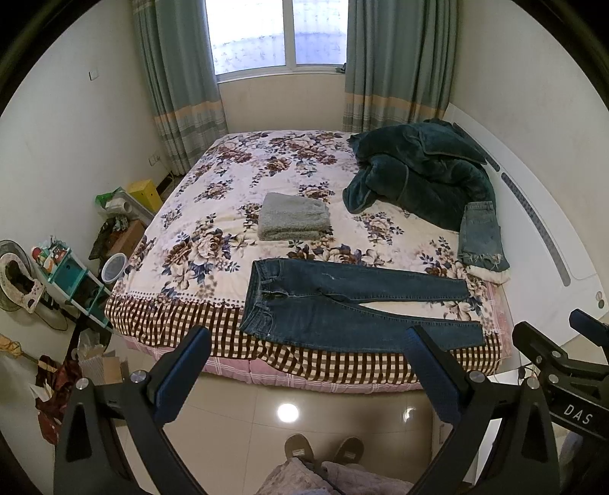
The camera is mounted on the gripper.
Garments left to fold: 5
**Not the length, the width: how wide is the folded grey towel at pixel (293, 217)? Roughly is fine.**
299 mm

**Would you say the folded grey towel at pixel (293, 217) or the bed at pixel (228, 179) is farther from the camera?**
the bed

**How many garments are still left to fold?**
5 garments

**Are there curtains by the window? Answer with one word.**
Yes

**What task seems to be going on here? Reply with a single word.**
Folding

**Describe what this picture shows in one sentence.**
Two dark gripper arms are held in front of a bed with a floral cover, on which lie a pair of jeans, a folded grey cloth and a heap of dark green fabric.

